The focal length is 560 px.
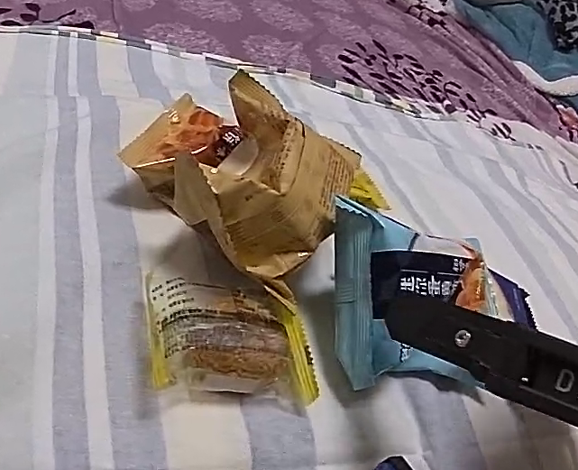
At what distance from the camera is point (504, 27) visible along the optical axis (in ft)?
4.111

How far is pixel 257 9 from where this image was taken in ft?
2.498

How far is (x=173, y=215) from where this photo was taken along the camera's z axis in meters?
0.278

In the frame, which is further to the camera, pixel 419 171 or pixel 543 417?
pixel 419 171

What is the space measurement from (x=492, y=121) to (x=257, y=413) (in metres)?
0.757

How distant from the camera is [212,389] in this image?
0.667ft

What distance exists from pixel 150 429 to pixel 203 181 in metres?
0.098

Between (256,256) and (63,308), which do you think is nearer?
(63,308)

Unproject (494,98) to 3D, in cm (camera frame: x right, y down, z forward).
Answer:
(37.0, -24.2, 91.4)

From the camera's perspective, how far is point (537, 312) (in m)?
0.344

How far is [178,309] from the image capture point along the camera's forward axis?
200 mm

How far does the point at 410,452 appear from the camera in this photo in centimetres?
22.2

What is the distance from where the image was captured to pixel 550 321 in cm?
34.2

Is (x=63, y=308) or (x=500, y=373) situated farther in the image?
(x=63, y=308)

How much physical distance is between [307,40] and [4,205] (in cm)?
58.7

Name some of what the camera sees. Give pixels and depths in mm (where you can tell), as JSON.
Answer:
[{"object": "tan packets", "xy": [260, 189], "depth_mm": 218}, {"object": "light-blue packet", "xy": [367, 297], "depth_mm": 222}, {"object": "clear packet", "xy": [224, 341]}]

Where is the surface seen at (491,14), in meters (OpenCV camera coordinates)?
(0.541, -0.558, 1.275)

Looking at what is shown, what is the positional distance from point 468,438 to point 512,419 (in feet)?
0.122
